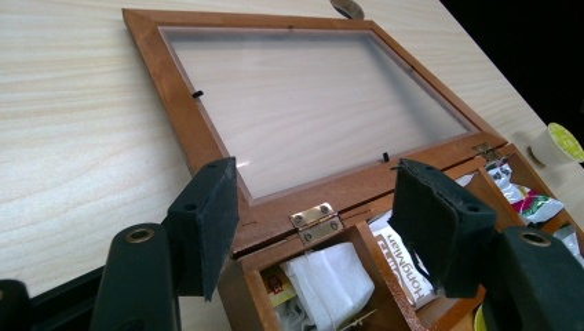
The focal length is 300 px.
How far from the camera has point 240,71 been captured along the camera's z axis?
242 millimetres

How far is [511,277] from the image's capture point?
57 mm

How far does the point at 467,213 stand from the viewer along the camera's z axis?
6.8 centimetres

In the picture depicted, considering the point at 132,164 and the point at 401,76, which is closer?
the point at 132,164

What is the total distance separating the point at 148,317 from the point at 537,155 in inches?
17.83

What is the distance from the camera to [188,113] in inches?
6.46

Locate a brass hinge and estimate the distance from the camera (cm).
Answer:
(316,222), 14.2 cm

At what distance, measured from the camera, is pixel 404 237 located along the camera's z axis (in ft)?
0.305

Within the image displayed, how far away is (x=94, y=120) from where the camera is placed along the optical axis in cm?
17.6

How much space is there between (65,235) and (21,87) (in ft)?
0.305

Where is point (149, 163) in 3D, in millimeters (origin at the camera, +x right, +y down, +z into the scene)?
(-84, -1, 176)

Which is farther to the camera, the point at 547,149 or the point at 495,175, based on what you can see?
the point at 547,149

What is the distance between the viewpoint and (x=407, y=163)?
9.6cm

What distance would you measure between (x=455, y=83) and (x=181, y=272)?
16.30 inches

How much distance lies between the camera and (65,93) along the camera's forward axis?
177mm

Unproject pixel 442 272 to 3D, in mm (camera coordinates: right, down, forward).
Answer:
(38, 27, 74)

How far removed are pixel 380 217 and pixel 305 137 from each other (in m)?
0.094

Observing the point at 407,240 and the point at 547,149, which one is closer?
the point at 407,240
